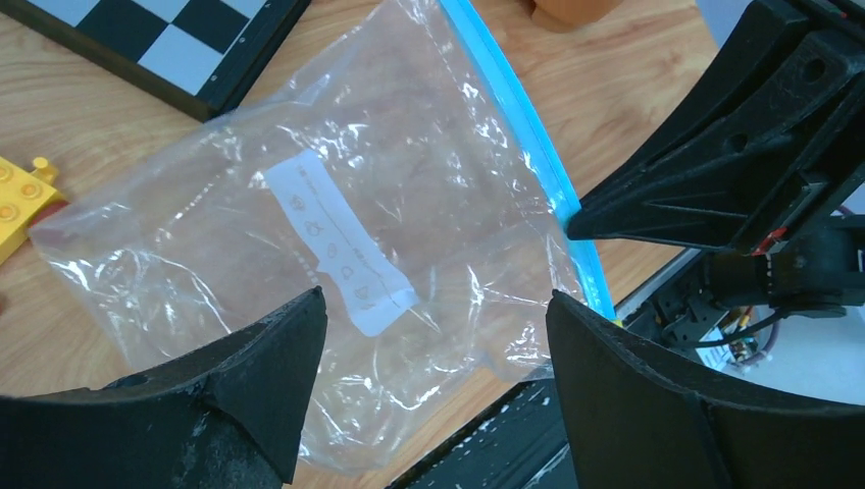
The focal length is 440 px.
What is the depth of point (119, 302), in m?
0.274
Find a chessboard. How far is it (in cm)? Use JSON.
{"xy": [190, 48], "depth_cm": 28.2}
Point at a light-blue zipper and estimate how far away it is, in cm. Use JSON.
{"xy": [472, 33], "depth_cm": 20.5}
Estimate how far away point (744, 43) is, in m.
0.175
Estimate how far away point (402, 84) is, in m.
0.369
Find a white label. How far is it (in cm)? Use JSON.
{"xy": [376, 290], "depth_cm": 34.1}
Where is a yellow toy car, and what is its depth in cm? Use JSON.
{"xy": [31, 199], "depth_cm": 24.2}
